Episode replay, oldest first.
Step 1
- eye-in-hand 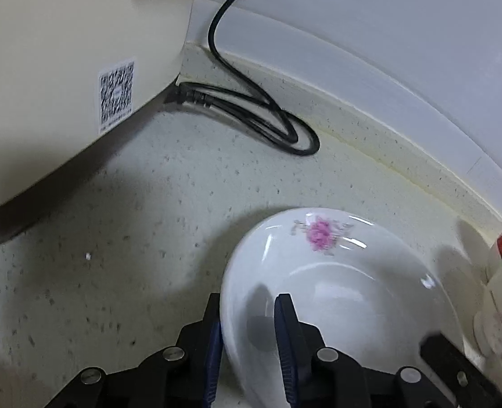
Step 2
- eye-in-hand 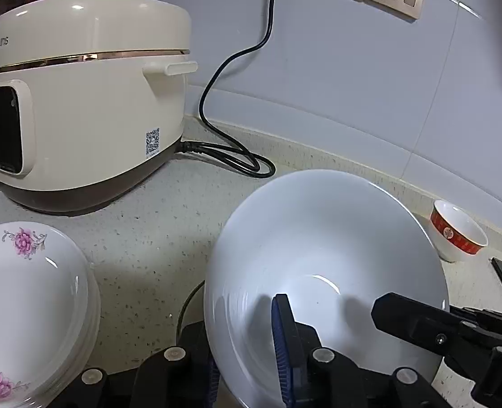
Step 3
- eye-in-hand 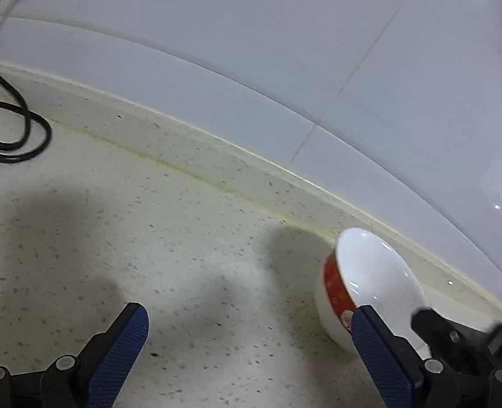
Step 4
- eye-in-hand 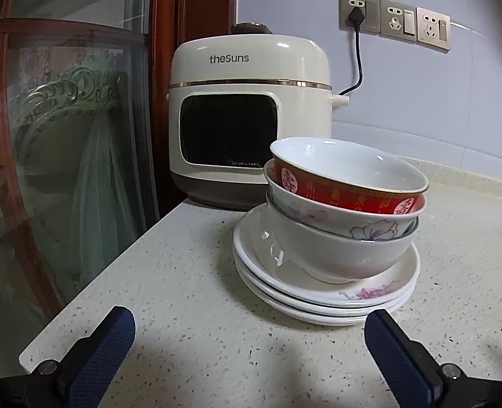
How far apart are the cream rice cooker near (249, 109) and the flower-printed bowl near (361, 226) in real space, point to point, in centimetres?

Approximately 18.8 cm

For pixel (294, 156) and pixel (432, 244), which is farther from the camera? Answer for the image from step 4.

Pixel (432, 244)

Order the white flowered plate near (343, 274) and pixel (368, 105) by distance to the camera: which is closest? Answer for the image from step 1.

The white flowered plate near (343, 274)

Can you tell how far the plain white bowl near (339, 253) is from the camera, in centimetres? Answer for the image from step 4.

Approximately 14.9 cm

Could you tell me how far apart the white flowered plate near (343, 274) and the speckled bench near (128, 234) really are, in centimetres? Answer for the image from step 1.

Approximately 12.3 cm

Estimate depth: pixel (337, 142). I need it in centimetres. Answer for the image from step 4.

Approximately 20.9 cm

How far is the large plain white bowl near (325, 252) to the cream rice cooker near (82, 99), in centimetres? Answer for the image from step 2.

Approximately 21.0 cm

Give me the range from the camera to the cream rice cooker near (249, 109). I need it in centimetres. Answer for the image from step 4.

Approximately 27.6 cm

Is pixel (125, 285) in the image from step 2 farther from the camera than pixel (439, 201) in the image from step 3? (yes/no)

No

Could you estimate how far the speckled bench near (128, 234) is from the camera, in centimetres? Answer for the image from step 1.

Approximately 13.4 cm

